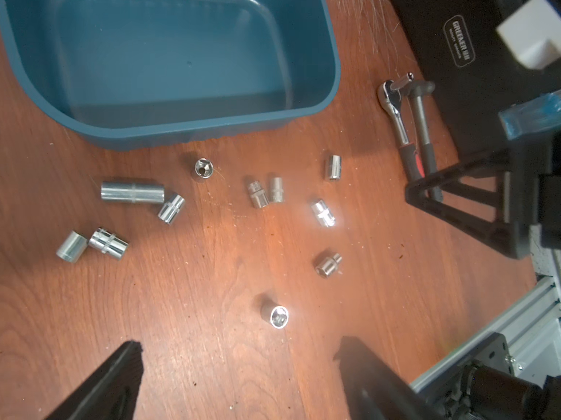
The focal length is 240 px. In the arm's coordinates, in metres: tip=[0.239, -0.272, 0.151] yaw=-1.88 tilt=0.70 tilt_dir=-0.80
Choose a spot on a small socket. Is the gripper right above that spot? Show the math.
Small socket: pixel (256, 191)
Where the gripper would land: (187, 284)
Offset right in the picture ≈ 0.063 m
Offset up in the picture ≈ 0.082 m
Picture right, in the arm's axes = (cos(yaw), sin(yaw)) = (cos(-1.88), sin(-1.88)) = (-0.304, -0.953)
Picture up, in the arm's axes = (-sin(yaw), cos(yaw)) = (0.953, -0.304)
Move = offset right × picture right + offset up × picture up = 0.063 × (-0.304, -0.953) + 0.082 × (0.953, -0.304) = (0.059, -0.085) m
Goal = tip + move = (0.239, -0.272) + (0.059, -0.085) = (0.298, -0.357) m
Distance to move = √(0.059² + (-0.085)²) = 0.103 m
Lined up (within 0.02 m)? 0.103 ≥ 0.02, so no
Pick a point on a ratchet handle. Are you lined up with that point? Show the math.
Ratchet handle: pixel (407, 151)
Where the gripper would land: (187, 284)
Offset right in the picture ≈ 0.286 m
Offset up in the picture ≈ 0.149 m
Picture right, in the arm's axes = (cos(yaw), sin(yaw)) = (cos(-1.88), sin(-1.88)) = (-0.304, -0.953)
Picture up, in the arm's axes = (-sin(yaw), cos(yaw)) = (0.953, -0.304)
Move = offset right × picture right + offset up × picture up = 0.286 × (-0.304, -0.953) + 0.149 × (0.953, -0.304) = (0.055, -0.318) m
Goal = tip + move = (0.239, -0.272) + (0.055, -0.318) = (0.294, -0.590) m
Distance to move = √(0.055² + (-0.318)²) = 0.323 m
Lined up (within 0.02 m)? 0.323 ≥ 0.02, so no
